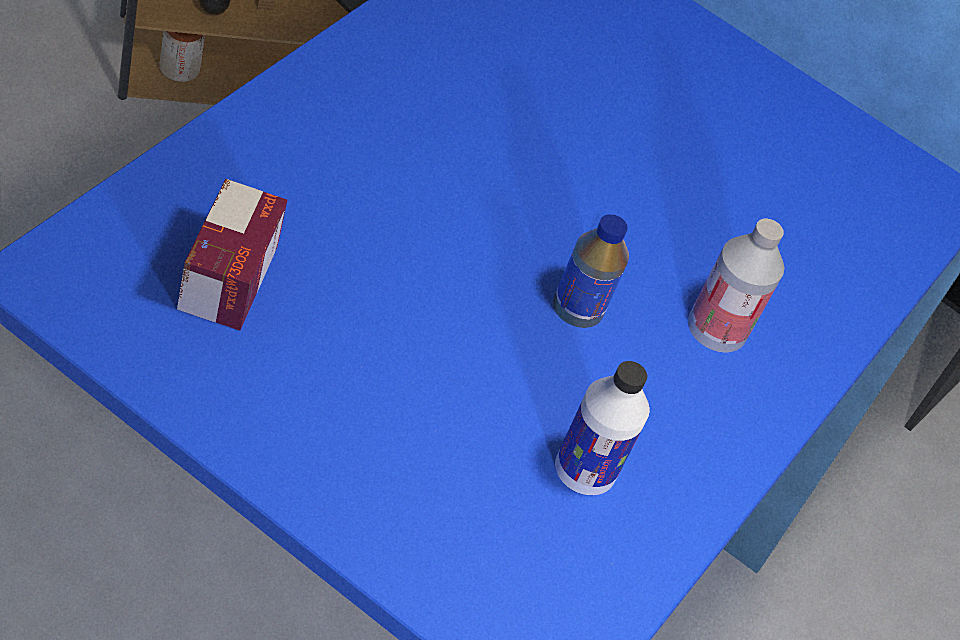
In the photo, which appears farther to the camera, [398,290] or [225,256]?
[398,290]

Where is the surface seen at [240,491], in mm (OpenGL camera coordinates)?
(-229, -164, -1669)

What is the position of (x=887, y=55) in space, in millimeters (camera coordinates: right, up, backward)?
(510, 331, -2187)

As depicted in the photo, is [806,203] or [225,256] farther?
[806,203]

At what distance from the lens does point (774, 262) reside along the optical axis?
6.044 feet

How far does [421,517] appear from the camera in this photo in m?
1.698

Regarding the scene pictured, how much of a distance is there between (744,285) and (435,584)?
1.546 ft

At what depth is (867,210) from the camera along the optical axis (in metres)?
2.133

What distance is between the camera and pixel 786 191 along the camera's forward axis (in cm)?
212.1

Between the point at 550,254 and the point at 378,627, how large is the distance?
2.970ft

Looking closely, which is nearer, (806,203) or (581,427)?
(581,427)

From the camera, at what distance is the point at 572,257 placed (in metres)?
1.856

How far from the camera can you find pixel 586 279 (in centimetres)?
184.7

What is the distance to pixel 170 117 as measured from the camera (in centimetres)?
322.5

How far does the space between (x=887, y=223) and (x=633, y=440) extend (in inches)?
23.40

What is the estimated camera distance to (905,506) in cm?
304.4

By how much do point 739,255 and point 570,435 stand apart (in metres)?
0.282
